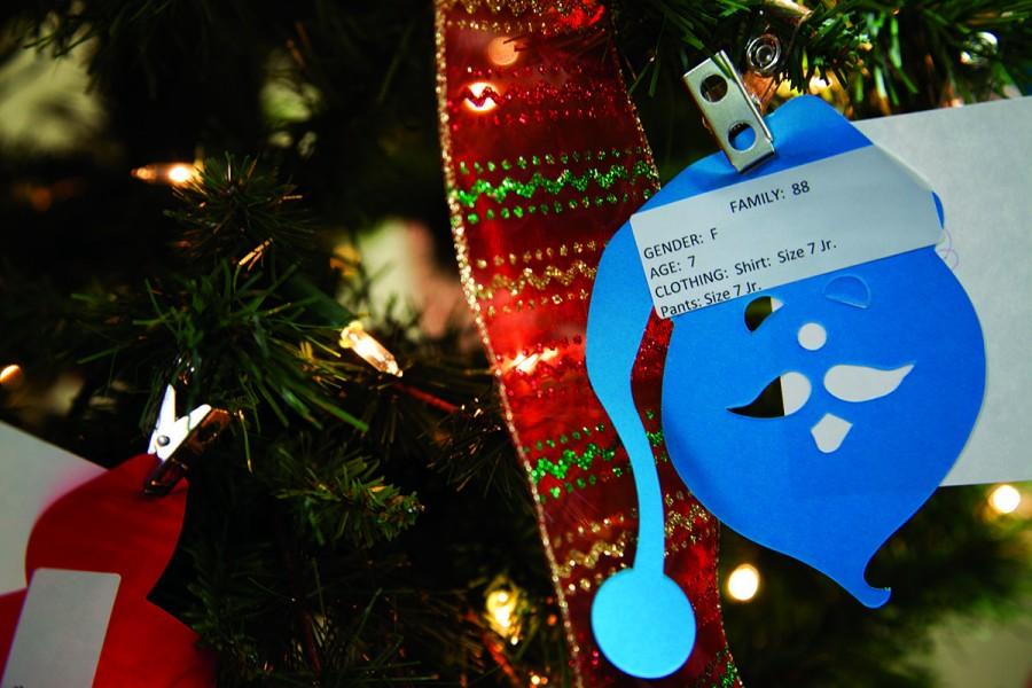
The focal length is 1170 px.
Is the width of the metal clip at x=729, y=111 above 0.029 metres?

nope

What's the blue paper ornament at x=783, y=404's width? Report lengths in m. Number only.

0.090

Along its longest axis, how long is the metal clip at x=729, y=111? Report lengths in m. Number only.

0.026

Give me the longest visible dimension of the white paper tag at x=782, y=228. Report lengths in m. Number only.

0.068

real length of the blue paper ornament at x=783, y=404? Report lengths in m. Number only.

0.132

